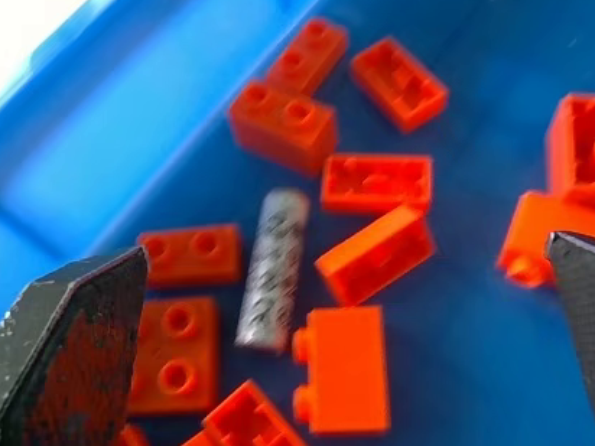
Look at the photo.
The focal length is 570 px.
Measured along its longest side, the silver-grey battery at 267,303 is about 0.046 metres.
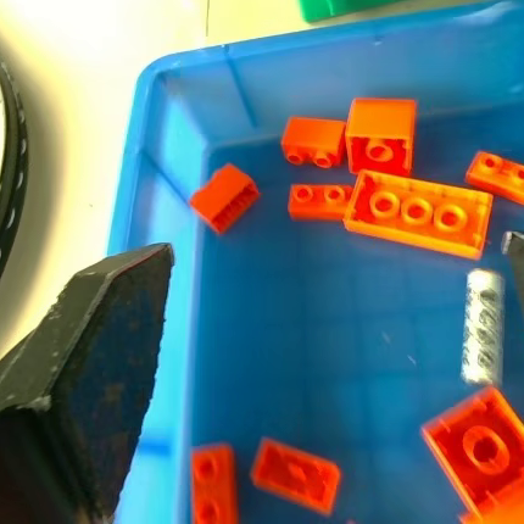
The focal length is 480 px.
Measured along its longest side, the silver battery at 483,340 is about 0.045 metres.
